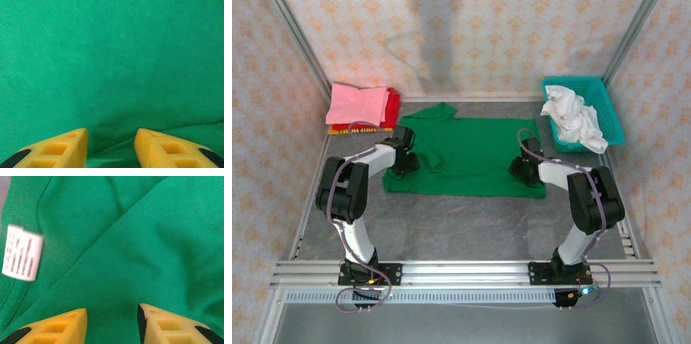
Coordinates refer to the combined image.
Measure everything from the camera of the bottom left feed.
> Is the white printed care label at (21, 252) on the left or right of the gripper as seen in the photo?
For the white printed care label at (21, 252), it's left.
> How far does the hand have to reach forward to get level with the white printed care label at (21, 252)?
Something like 1.2 centimeters.
